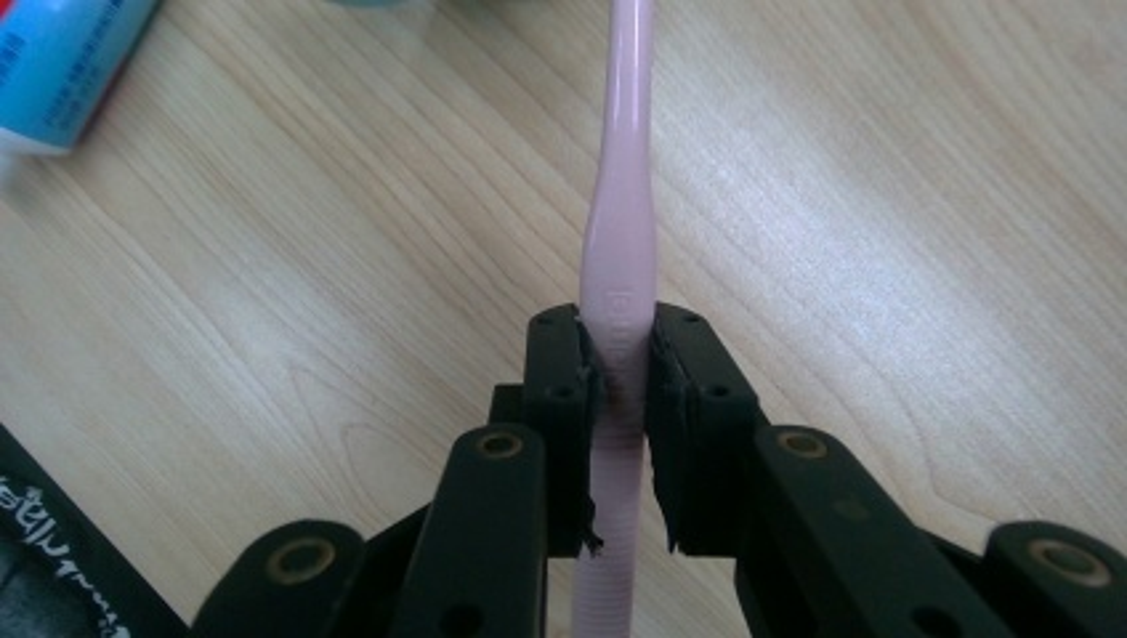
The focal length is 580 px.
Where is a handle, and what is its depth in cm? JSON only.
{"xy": [620, 307], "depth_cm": 9.4}
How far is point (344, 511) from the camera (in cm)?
20.2
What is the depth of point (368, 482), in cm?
20.0
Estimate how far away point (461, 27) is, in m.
0.184
